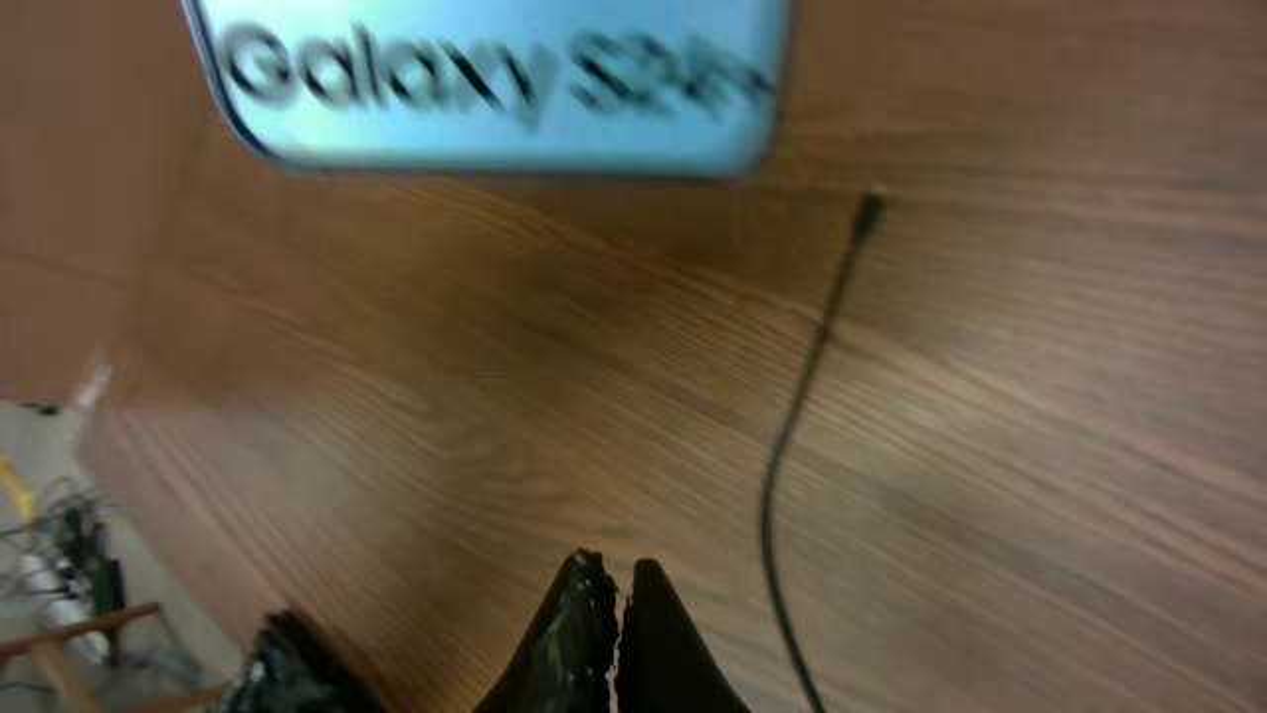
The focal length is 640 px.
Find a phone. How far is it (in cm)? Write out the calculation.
Location: (416, 86)
Endpoints: (212, 88), (777, 88)
Apparent span = 777 − 212 = 565 px
Physical span ≈ 7.7 cm
Distance = focal length × physical span / apparent span = 640 × 7.7 / 565 = 8.7 cm
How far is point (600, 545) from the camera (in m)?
0.398
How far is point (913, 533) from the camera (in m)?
0.321
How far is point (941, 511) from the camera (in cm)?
31.7
